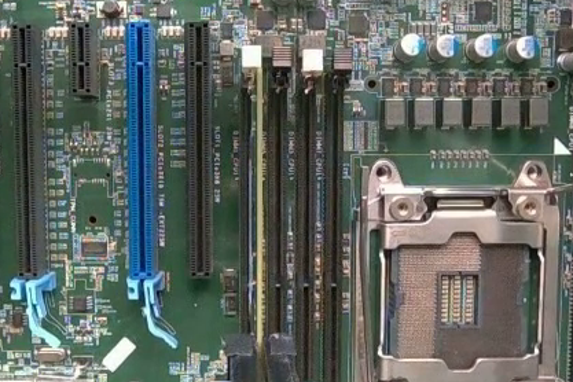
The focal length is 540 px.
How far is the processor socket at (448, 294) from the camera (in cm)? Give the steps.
Physical span ≈ 7.7 cm
Edges: (353, 294), (557, 296)
Span in pixels = √((557 - 353)² + (296 - 294)²) = 204 px
Depth = focal length · physical span / span in pixels = 540 · 7.7 / 204 = 20.4 cm
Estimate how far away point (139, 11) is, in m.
0.198
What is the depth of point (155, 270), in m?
0.198
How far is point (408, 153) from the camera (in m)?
0.201
